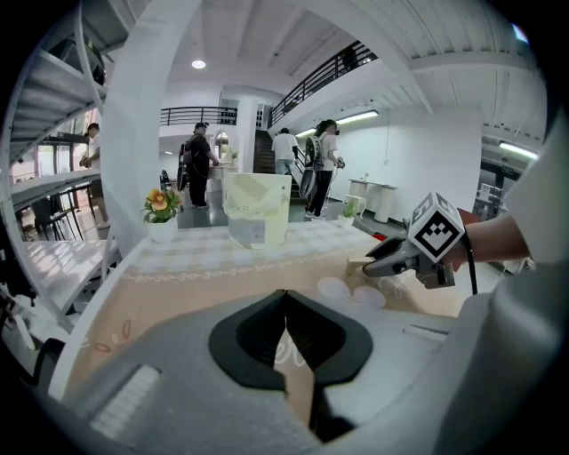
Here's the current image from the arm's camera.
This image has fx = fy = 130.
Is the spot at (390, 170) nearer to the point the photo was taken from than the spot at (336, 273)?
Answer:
no
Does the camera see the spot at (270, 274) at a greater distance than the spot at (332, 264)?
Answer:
no
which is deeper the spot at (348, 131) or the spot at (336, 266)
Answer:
the spot at (348, 131)
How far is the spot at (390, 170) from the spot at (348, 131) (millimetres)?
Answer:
1659 mm
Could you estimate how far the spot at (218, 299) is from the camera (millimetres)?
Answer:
186 mm
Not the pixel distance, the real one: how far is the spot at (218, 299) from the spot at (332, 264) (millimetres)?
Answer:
251 mm
